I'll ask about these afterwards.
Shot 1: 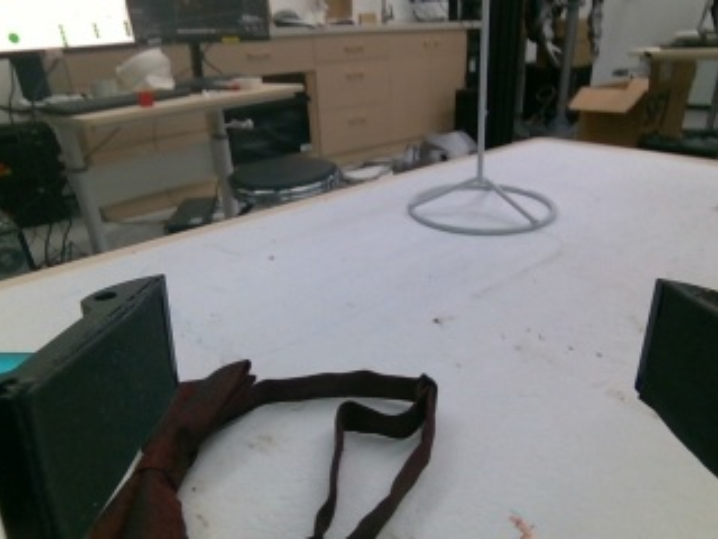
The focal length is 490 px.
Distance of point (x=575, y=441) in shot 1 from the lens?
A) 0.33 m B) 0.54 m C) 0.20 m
C)
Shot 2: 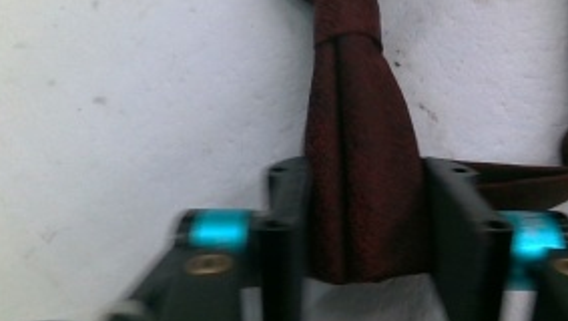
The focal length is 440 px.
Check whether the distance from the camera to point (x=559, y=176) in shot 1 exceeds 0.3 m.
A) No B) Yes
B)
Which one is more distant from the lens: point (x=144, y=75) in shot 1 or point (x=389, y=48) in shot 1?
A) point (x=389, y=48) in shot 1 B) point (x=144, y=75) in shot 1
A)
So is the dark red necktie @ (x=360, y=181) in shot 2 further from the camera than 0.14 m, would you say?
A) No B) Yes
A)
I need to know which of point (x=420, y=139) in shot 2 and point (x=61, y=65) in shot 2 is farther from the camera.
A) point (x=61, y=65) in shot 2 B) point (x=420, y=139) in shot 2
A)
